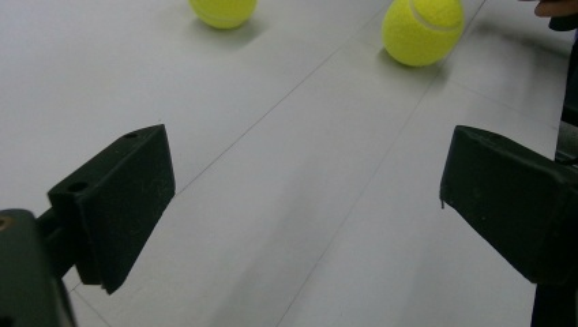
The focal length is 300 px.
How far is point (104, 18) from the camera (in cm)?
28.7
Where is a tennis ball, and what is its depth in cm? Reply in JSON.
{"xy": [421, 27], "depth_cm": 23.9}
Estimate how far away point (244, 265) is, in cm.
16.1
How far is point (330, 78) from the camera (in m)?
0.264
